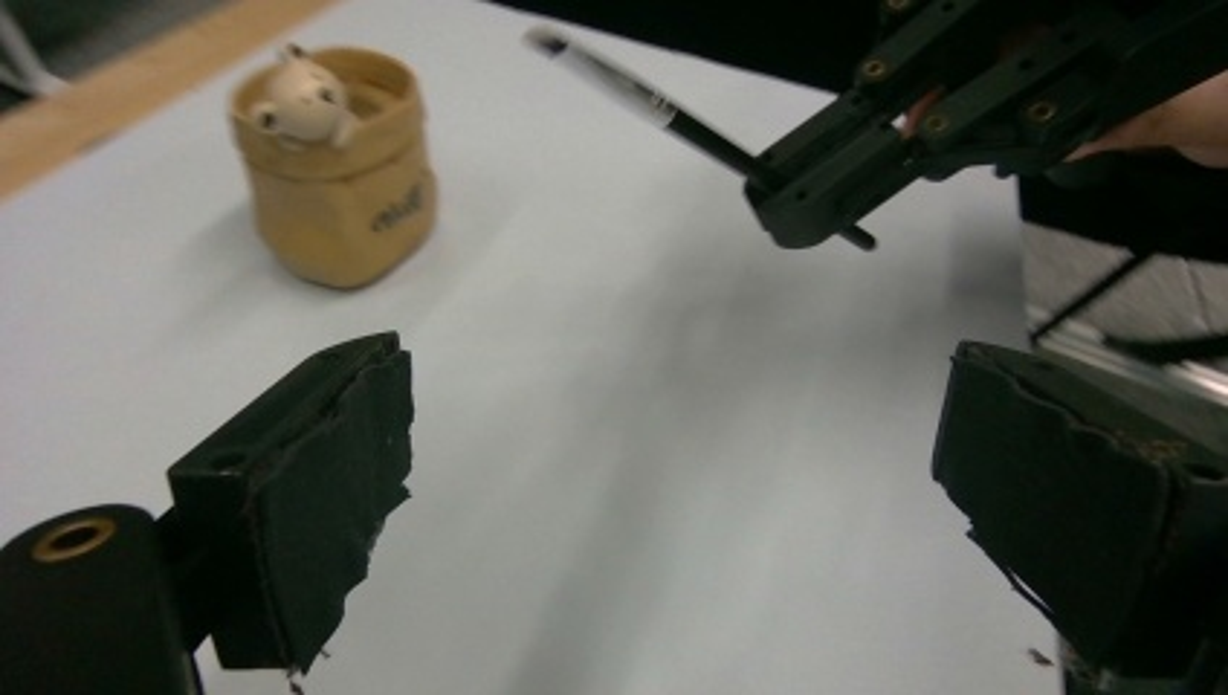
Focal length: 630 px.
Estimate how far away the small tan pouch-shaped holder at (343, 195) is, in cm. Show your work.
Real size ≈ 7.3 cm
Edge pixels: (253, 189), (425, 147)
Size in the image = √((425 − 253)² + (189 − 147)²) = 177 px
Depth = focal length × real size ÷ size in the image = 630 × 7.3 ÷ 177 = 26.0 cm
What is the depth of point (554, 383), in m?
0.273
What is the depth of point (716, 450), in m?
0.260
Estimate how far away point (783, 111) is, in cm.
43.3
